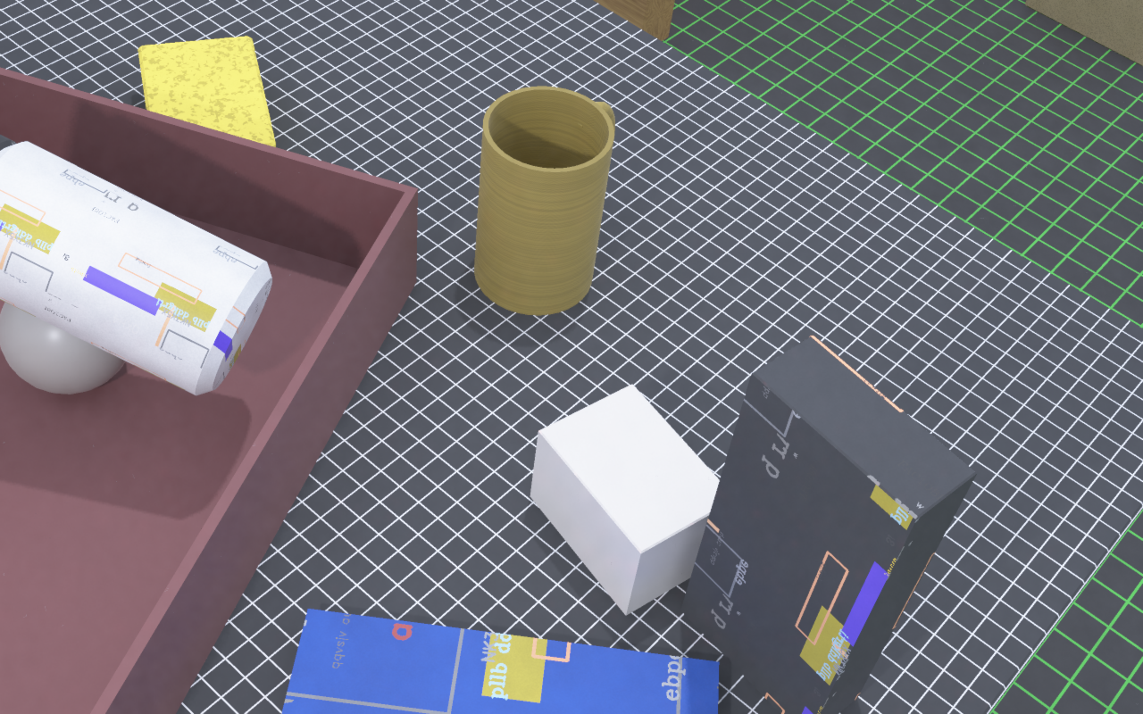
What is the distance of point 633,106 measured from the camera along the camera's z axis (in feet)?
3.133

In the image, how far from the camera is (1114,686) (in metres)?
1.602

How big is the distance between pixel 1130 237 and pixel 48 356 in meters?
1.807

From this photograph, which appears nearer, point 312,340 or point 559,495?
point 559,495

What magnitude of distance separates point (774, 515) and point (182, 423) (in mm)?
330

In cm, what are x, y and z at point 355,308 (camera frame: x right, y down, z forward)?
(-11.2, -2.5, 72.4)

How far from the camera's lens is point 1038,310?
863 millimetres

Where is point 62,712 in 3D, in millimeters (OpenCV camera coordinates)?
(-229, 161, 629)

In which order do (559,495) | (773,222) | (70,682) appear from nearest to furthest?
(70,682)
(559,495)
(773,222)

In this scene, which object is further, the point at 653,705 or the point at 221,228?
the point at 221,228

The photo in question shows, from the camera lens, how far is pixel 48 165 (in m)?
0.656

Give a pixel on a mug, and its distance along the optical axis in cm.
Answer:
(538,203), 75.2 cm

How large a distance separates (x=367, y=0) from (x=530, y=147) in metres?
0.267

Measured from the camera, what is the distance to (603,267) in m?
0.851

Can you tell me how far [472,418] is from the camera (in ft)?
2.510

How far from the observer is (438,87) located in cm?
94.8

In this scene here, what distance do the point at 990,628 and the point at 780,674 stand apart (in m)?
0.131

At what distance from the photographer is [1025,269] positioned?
885 mm
